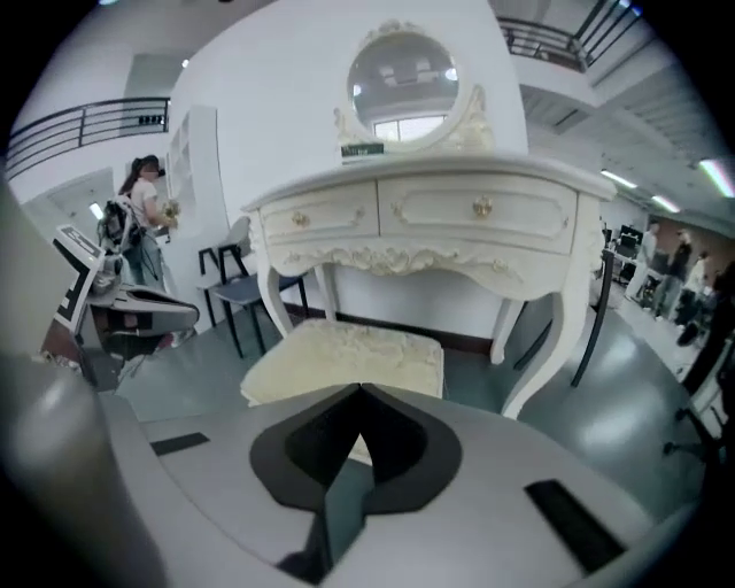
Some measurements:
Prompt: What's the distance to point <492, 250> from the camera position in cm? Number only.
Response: 26

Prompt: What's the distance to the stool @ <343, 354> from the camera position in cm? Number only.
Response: 32

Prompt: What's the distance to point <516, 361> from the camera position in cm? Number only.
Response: 69

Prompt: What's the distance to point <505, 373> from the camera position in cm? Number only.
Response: 65

